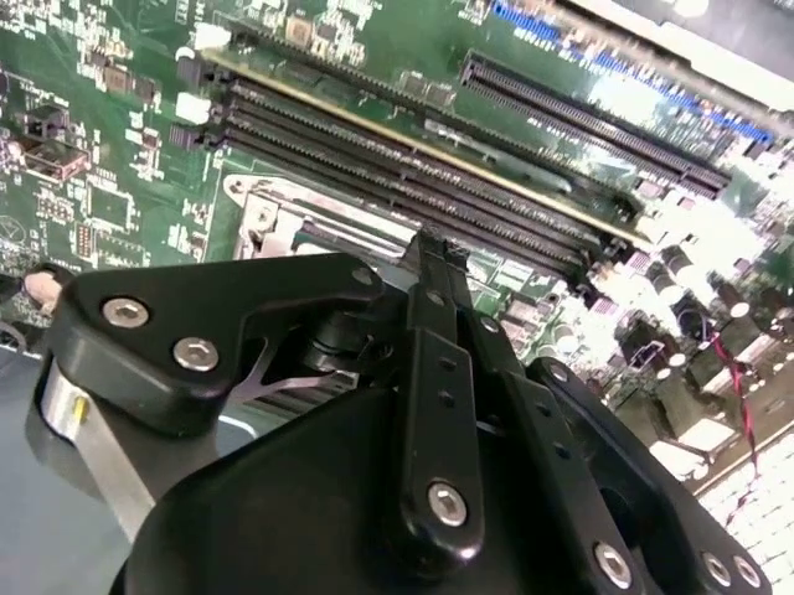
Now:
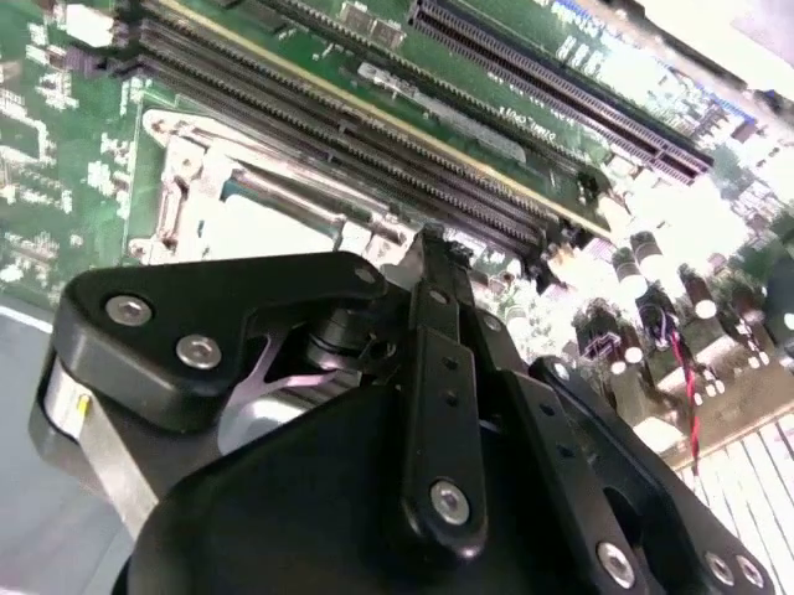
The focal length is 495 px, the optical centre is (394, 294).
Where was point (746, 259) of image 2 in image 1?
[770, 262]
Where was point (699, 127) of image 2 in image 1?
[714, 150]
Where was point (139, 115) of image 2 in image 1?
[219, 180]
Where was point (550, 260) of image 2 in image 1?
[593, 278]
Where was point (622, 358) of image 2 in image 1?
[666, 366]
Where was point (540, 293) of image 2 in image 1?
[588, 309]
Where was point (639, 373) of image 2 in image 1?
[683, 378]
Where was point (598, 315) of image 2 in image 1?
[639, 326]
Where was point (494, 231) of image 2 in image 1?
[540, 256]
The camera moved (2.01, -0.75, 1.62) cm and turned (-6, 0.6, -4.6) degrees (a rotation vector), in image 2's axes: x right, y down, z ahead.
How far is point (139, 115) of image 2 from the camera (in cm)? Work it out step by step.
Same point in image 1: (219, 180)
Lens distortion: small
Corrected for the turn = (219, 180) rotated by (6, -0.6, 4.6) degrees = (220, 109)
Disparity in x = 220 - 139 = 81 px
Pixels from centre = 220 - 394 = -174 px
Depth = (focal length * move right - pixels from centre * move ahead) / disparity = (495 * 2.01 - (-174) * 1.62) / 81 = (994.95 - (-281.88)) / 81 = 1276.83 / 81 = 15.8 cm
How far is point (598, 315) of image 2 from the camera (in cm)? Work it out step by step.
Same point in image 1: (639, 326)
Lens distortion: small
Corrected for the turn = (639, 326) rotated by (6, -0.6, 4.6) degrees = (631, 293)
Disparity in x = 631 - 598 = 33 px
Pixels from centre = 631 - 394 = 237 px
Depth = (focal length * move right - pixels from centre * move ahead) / disparity = (495 * 2.01 - 237 * 1.62) / 33 = (994.95 - 383.94) / 33 = 611.01 / 33 = 18.5 cm
